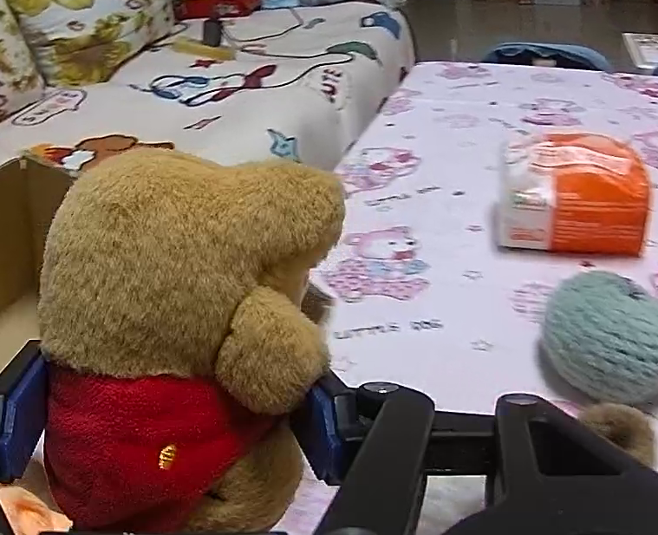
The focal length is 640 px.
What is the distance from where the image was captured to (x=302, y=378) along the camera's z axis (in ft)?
0.37

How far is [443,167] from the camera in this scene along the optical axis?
640mm

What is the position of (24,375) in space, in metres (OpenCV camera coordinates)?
(-0.053, 0.020, 0.105)

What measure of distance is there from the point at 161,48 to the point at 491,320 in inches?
53.02

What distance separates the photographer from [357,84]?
1.30 meters

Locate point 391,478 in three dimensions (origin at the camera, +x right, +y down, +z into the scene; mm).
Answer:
(9, 26, 76)

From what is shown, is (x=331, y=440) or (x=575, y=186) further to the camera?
(x=575, y=186)

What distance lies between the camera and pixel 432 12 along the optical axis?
145.56 inches

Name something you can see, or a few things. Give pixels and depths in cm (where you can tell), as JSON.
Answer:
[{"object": "sofa", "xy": [247, 85]}, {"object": "teal yarn ball", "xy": [611, 336], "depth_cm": 32.9}, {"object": "plush bear", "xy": [193, 303], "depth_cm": 10.8}, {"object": "orange-and-white tissue pack", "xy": [576, 207], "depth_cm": 46.0}]

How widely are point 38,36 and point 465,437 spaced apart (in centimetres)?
143.1

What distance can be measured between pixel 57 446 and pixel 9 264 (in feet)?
0.97

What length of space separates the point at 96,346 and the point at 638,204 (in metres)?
0.44

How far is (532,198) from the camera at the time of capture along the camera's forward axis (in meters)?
0.47

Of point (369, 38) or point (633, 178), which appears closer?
point (633, 178)

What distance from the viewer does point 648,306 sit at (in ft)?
1.11

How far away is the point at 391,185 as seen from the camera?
610 millimetres

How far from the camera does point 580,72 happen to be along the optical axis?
0.89 m
